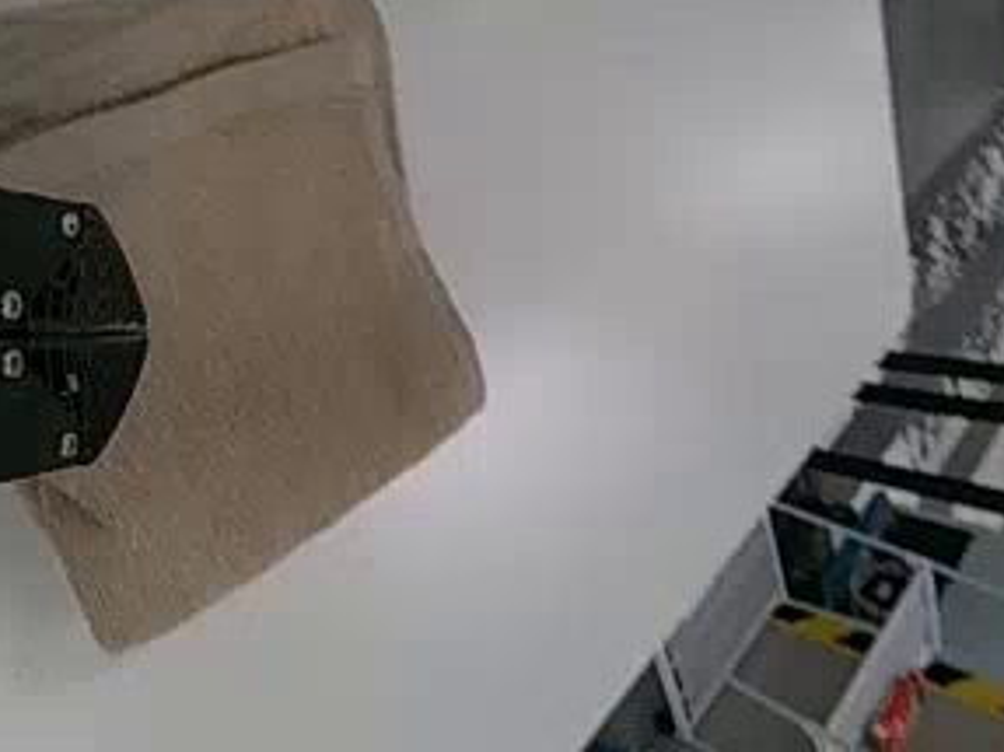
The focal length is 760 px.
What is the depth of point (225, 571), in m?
0.261
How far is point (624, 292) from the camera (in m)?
0.439
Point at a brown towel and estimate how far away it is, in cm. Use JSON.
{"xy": [190, 110], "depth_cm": 24.2}
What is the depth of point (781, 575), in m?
2.334
